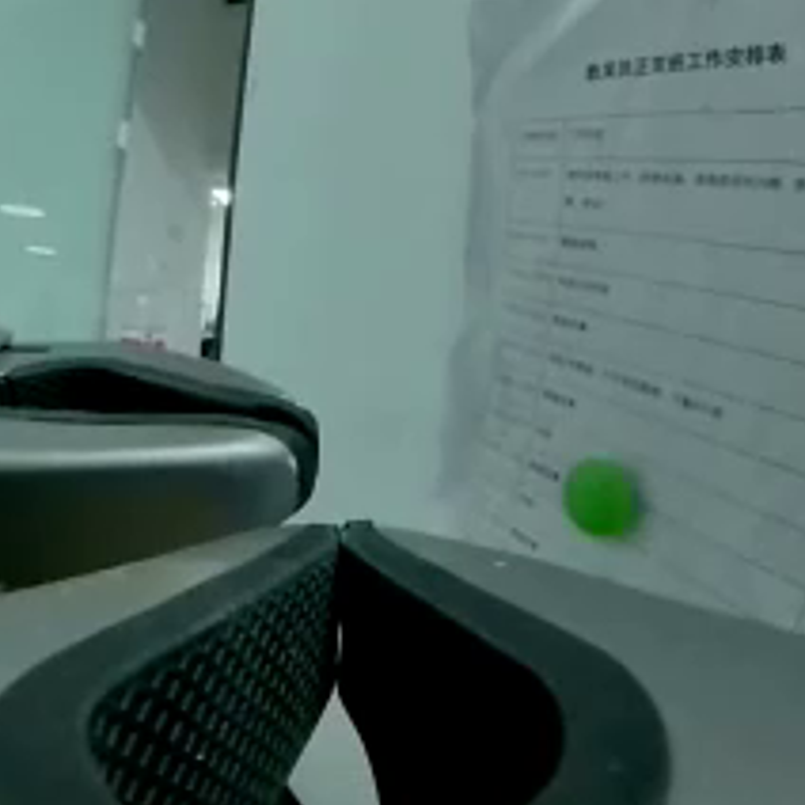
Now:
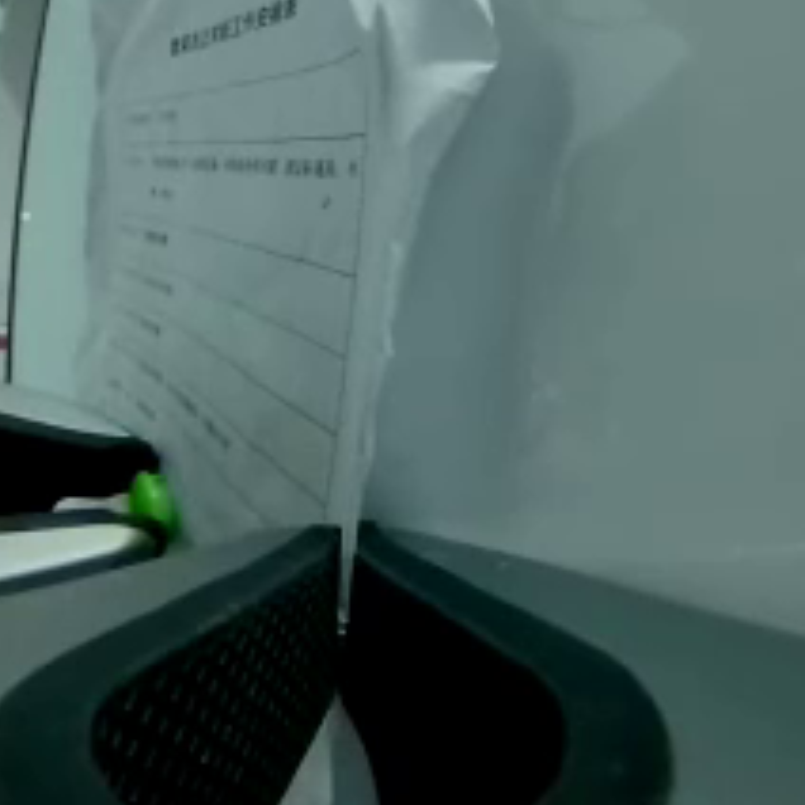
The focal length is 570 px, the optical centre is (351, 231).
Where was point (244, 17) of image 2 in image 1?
[706, 54]
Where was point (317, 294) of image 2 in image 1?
out of view
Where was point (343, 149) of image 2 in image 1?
out of view
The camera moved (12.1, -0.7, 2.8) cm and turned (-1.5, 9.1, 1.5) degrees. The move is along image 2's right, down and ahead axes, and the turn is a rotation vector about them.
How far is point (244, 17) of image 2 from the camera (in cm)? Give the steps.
Same point in image 1: (706, 54)
Lens distortion: too large to triangulate
Estimated depth ≈ 15.4 cm
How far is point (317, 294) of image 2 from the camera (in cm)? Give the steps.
Same point in image 1: out of view, so can't triangulate
Estimated depth ≈ 13.0 cm
